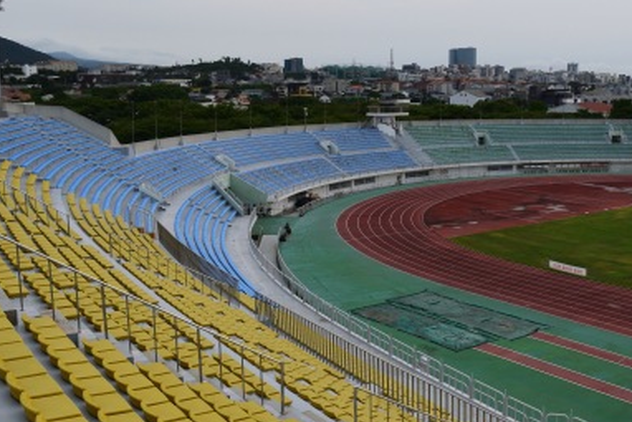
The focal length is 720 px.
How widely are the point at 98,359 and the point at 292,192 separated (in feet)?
121

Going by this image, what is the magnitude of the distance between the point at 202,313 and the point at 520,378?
822 cm

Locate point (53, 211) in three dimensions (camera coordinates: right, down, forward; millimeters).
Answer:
(-7869, 9, 22526)

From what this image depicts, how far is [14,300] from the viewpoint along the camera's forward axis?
1239 cm

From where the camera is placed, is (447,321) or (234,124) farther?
(234,124)

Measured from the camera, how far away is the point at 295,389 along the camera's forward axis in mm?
12734

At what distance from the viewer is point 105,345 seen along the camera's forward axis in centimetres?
1076

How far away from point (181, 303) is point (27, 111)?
89.0 feet

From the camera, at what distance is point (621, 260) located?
3018 centimetres

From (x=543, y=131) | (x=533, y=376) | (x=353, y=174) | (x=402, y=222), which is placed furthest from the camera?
(x=543, y=131)

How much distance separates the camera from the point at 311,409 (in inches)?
474

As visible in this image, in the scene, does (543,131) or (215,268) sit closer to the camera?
(215,268)

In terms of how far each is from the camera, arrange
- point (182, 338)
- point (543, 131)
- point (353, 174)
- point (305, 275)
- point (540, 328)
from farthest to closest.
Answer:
1. point (543, 131)
2. point (353, 174)
3. point (305, 275)
4. point (540, 328)
5. point (182, 338)

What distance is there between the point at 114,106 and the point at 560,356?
70428 millimetres

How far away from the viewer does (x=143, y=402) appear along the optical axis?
8.92 metres

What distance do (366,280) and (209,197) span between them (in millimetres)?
14962

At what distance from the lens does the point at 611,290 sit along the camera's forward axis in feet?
84.5

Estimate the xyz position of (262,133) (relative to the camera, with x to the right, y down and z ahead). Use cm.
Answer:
(-410, -602, 5630)

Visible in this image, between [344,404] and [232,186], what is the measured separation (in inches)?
1289

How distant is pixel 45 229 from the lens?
19.0m

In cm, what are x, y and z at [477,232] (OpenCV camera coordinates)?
(856, 114, 3732)

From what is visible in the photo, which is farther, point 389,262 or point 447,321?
point 389,262

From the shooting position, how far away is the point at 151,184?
38029 mm
